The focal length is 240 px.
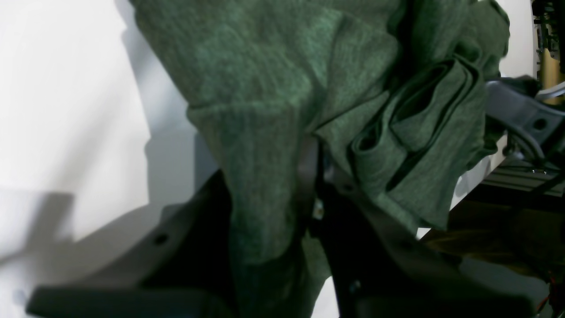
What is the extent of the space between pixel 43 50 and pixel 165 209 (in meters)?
0.073

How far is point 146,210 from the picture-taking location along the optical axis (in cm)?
10.7

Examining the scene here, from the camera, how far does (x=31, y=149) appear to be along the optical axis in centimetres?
8.3

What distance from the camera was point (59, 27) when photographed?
0.082 m

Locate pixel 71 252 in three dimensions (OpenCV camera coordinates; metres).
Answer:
(-0.085, 0.036, 0.093)

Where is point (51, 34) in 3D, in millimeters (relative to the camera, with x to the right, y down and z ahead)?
(-82, -44, 81)

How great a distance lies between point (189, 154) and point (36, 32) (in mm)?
67

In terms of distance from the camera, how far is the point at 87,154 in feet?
0.301

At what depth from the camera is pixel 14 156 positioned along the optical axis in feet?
0.264

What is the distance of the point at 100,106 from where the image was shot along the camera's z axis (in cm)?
9.2

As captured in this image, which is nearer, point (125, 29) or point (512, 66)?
point (125, 29)

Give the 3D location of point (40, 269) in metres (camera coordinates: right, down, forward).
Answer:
(-0.093, 0.041, 0.088)

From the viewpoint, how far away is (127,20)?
9.4cm

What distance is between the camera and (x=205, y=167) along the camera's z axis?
121 mm

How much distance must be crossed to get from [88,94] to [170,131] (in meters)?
0.032

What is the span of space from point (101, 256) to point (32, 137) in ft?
0.172

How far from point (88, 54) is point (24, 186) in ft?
0.172

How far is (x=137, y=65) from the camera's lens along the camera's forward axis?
9.7 cm

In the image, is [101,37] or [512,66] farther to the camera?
[512,66]
